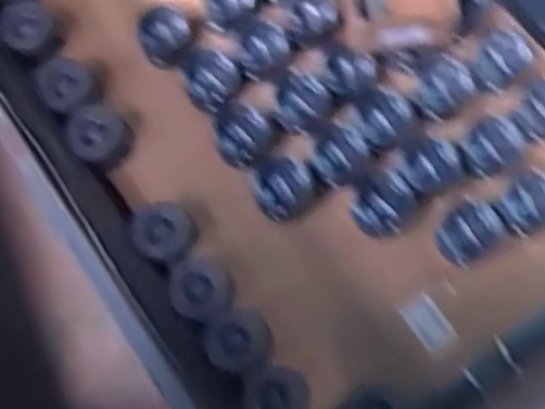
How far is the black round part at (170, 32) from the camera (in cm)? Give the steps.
Edges: (166, 4), (166, 68)
True size ≈ 10.5 cm
Size in pixels = 68 − 4 = 64 px
Focal length ≈ 810 px
Depth = focal length × true size ÷ size in pixels = 810 × 10.5 ÷ 64 = 132.9 cm
